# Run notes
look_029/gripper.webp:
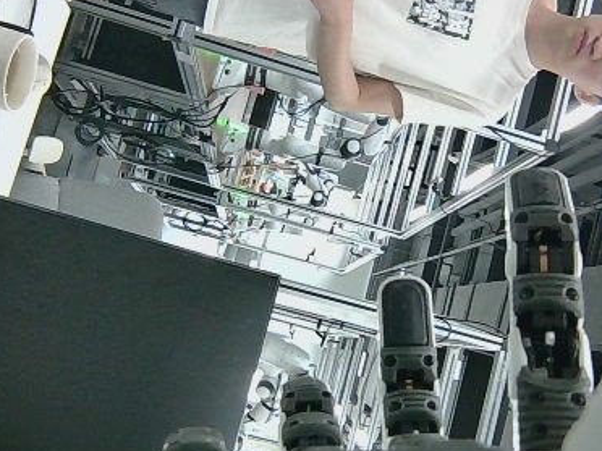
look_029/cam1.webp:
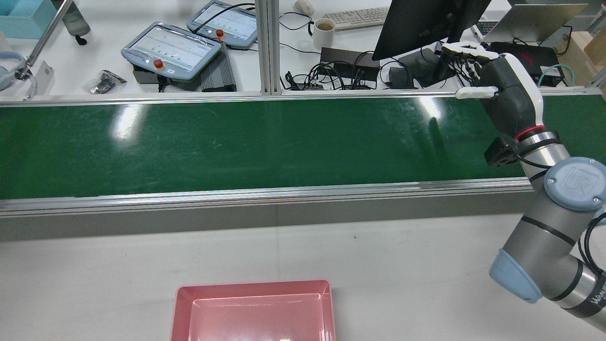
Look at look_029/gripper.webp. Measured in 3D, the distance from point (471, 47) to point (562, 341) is 1.39 m.
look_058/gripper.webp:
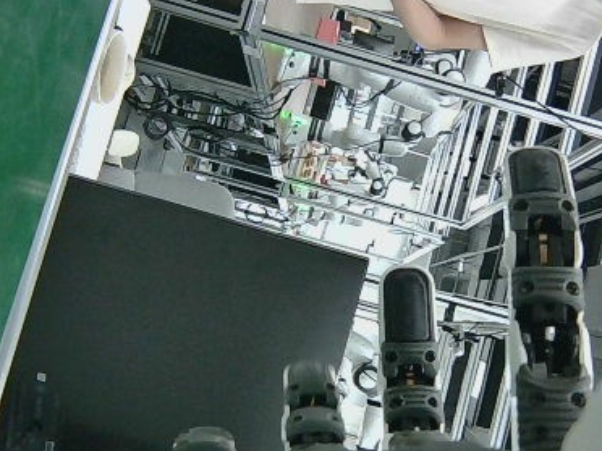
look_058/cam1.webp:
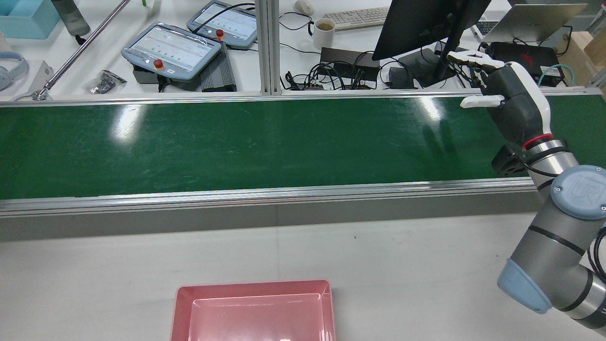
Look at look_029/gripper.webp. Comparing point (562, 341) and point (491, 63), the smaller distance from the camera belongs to point (562, 341).
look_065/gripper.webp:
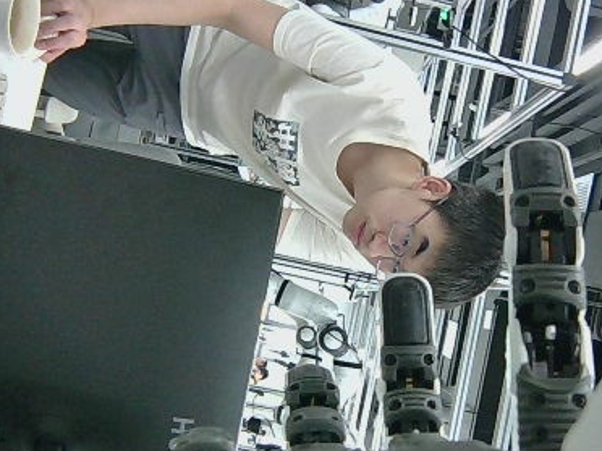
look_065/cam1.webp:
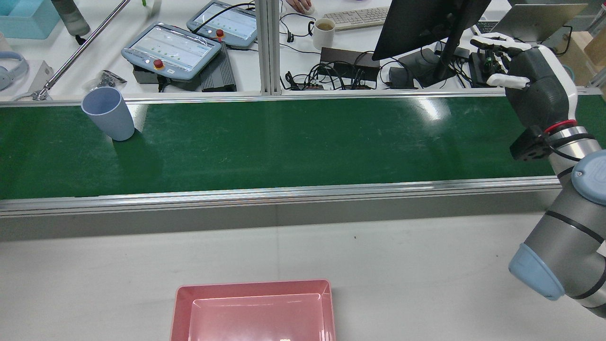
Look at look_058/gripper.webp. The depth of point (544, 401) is 0.20 m.
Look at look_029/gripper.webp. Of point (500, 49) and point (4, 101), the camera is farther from point (500, 49).
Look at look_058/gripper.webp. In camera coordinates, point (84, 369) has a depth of 0.65 m.
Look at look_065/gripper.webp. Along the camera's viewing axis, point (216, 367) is 0.65 m out.
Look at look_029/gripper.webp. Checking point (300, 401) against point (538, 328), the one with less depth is point (538, 328).
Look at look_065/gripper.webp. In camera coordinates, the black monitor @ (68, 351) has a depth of 0.65 m.
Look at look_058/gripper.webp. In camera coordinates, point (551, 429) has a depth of 0.19 m.
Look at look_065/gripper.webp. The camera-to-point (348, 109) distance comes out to 1.39 m.
